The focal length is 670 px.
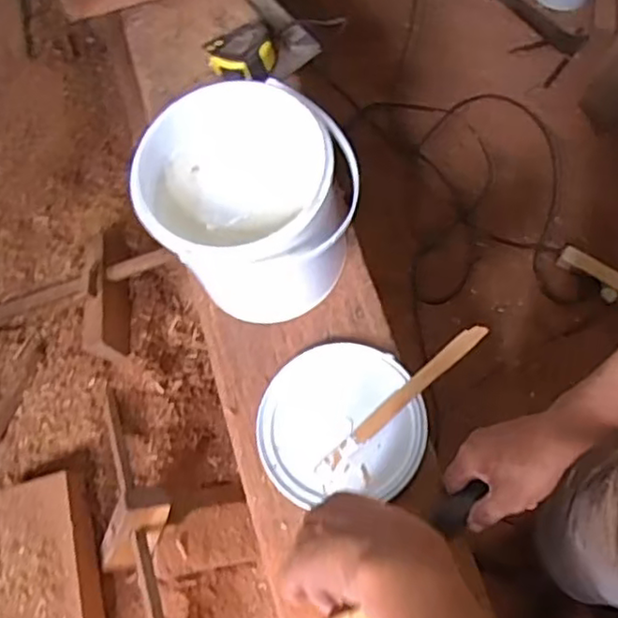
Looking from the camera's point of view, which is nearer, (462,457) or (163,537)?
(462,457)

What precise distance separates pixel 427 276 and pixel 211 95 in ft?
3.091

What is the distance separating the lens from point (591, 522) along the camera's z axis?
0.676 meters

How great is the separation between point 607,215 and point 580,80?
0.391m

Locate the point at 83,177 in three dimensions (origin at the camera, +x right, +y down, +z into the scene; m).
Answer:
(-0.347, -0.203, 1.062)

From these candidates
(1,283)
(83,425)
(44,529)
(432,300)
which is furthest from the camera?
(432,300)

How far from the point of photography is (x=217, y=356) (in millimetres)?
766

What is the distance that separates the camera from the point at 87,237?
3.298 ft

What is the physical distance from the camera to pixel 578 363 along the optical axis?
1.401 meters

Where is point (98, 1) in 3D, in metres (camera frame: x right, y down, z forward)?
(-0.272, -0.399, 0.900)

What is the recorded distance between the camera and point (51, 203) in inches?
40.48

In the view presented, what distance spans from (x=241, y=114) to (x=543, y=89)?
1.303 meters

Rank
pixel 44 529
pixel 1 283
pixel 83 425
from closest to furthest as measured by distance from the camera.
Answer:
pixel 44 529 < pixel 83 425 < pixel 1 283

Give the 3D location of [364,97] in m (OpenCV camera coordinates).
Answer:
(0.140, -0.524, 1.679)

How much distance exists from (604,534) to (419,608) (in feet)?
1.146

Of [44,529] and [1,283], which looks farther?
[1,283]

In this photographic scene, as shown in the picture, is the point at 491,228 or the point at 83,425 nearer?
the point at 83,425

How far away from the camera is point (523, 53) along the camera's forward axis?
177.0cm

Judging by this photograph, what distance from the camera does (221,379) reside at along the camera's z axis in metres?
0.756

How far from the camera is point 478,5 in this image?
1.836 m

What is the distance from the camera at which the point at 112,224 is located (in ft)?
3.352

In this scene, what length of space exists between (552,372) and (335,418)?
85.8 centimetres

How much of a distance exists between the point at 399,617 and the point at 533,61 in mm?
1705
